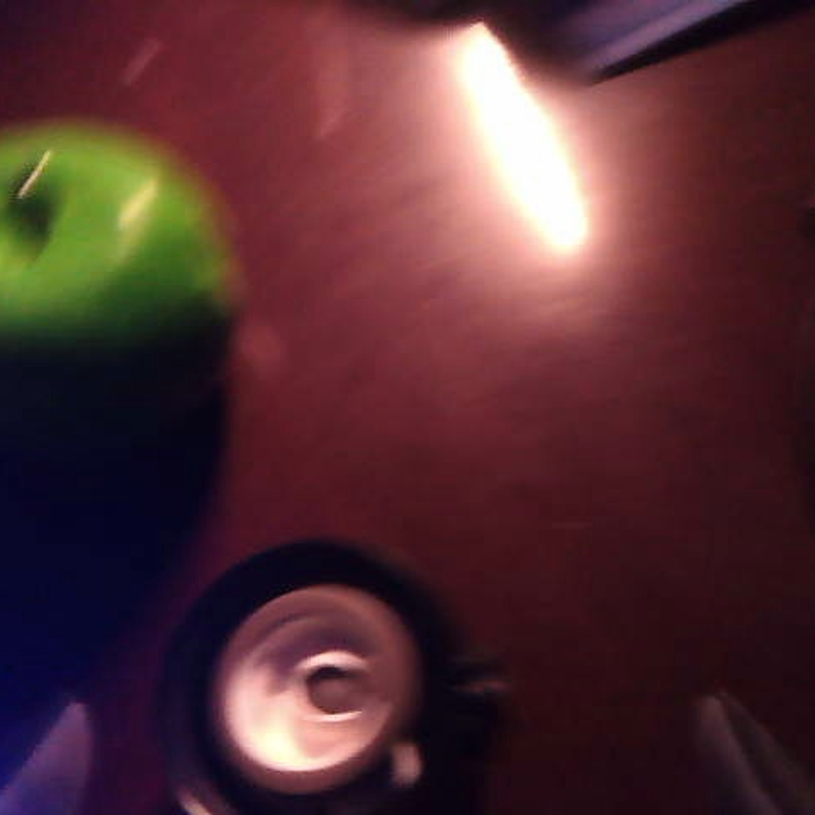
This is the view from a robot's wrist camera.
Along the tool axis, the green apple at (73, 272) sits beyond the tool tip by 3.6 inches.
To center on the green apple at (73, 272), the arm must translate left.
